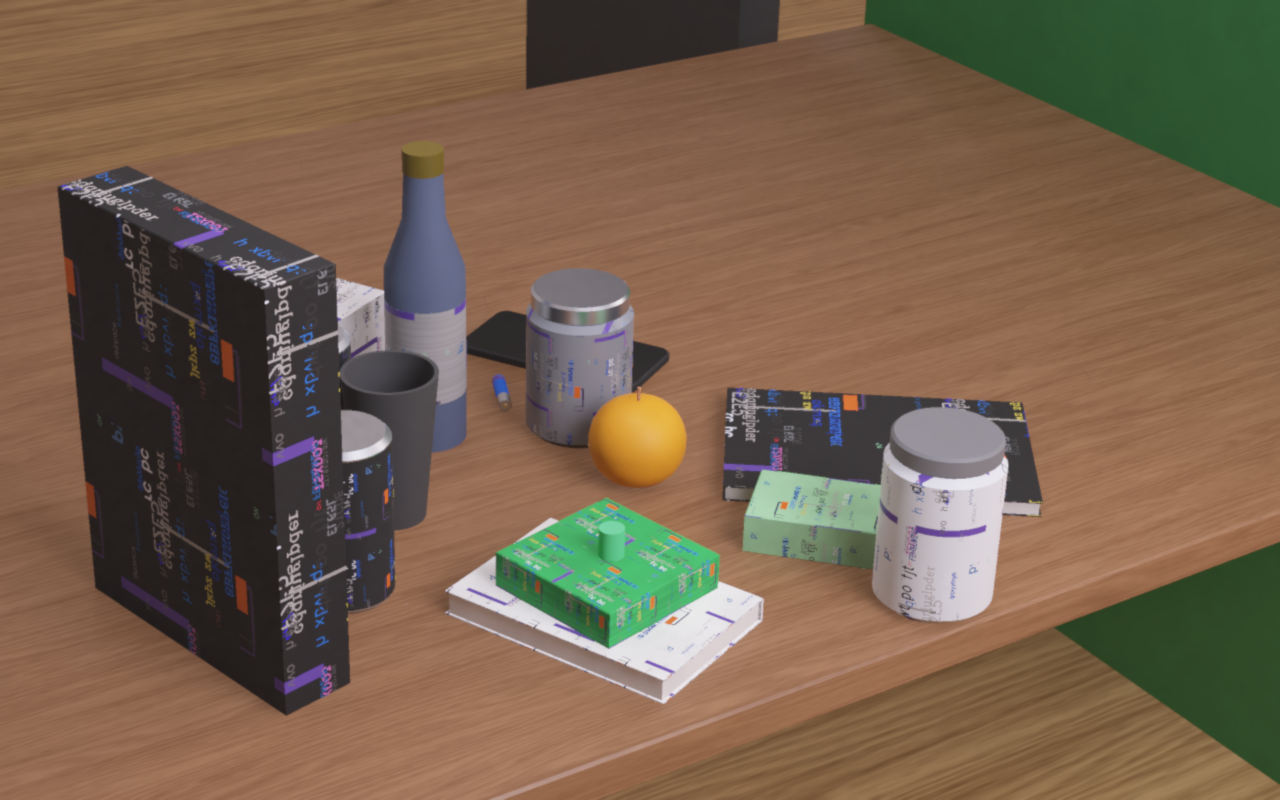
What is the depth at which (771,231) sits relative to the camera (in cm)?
209.8

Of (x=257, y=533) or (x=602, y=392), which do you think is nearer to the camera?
(x=257, y=533)

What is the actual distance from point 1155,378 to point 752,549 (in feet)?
1.462

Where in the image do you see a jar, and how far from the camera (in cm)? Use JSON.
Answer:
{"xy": [576, 351], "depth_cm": 167.7}

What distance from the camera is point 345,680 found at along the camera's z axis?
4.707 ft

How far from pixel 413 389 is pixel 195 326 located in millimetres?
245

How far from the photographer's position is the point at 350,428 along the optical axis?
1.482m

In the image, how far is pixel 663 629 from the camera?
1472 millimetres

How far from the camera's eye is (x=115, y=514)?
58.09 inches

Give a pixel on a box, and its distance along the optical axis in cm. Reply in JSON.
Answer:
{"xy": [601, 587], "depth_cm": 146.4}

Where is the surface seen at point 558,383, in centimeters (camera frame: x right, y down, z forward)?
(-6.0, -1.2, 169.2)

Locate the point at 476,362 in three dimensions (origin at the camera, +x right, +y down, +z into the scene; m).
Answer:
(-0.132, -0.030, 1.843)

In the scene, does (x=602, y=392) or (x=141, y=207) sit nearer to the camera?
(x=141, y=207)

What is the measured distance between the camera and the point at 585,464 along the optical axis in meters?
1.699

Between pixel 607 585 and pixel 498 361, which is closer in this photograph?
pixel 607 585

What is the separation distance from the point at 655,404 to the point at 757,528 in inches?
5.05

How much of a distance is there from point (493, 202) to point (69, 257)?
76.5 cm

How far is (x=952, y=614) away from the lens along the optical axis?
1.512 meters

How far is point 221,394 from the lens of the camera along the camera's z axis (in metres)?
1.339
